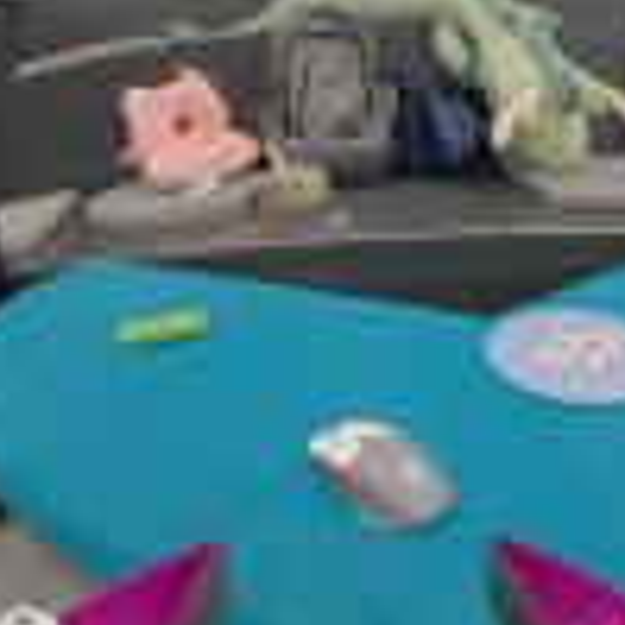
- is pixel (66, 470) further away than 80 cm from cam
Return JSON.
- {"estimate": false}
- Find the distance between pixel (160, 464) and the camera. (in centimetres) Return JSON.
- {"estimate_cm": 45.1}
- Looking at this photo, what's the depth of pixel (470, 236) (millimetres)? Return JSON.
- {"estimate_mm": 943}
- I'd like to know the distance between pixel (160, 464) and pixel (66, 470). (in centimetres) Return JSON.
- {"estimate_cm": 9.2}
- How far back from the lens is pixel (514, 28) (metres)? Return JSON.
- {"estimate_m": 1.137}
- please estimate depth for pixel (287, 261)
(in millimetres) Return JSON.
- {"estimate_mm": 972}
